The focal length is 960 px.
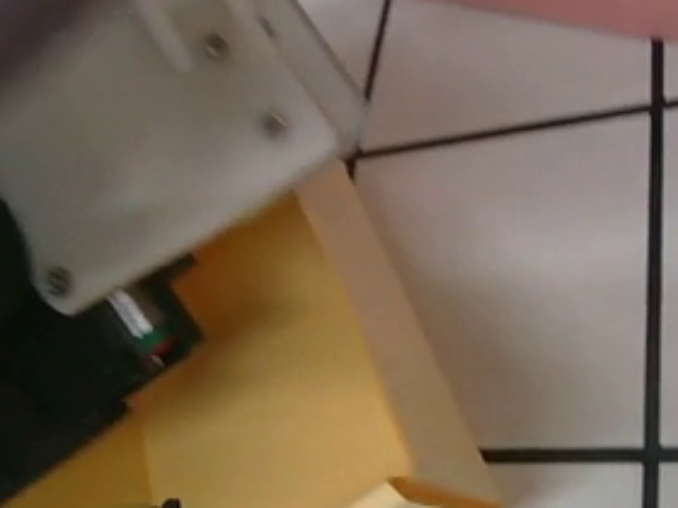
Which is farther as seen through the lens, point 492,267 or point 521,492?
point 492,267

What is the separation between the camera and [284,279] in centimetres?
29.8

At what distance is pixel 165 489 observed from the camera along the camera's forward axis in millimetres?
283

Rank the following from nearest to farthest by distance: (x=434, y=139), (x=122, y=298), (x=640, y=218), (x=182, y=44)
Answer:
(x=182, y=44), (x=122, y=298), (x=640, y=218), (x=434, y=139)

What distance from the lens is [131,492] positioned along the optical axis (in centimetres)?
28.1

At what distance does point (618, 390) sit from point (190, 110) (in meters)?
0.120

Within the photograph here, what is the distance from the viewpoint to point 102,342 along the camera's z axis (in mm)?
215

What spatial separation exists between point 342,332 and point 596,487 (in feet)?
0.290

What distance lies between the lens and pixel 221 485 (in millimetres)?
274

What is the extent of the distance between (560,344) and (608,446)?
3.0 centimetres

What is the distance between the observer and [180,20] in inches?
7.60

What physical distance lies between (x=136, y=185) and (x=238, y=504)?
0.108 m

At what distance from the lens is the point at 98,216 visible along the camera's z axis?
0.201 m

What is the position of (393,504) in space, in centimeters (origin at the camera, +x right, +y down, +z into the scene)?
(1.1, 4.8, 18.6)

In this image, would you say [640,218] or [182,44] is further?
[640,218]

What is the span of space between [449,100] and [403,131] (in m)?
0.018

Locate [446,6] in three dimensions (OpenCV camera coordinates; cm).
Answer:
(3.8, -8.6, 32.7)

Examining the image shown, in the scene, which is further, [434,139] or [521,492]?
[434,139]

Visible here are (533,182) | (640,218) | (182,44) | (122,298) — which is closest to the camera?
(182,44)

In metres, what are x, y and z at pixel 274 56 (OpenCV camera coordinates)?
(-0.013, -0.040, 0.195)

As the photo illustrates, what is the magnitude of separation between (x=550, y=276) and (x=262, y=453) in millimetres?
93

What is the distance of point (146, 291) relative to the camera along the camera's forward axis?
219 millimetres

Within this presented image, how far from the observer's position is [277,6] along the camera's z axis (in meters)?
0.201
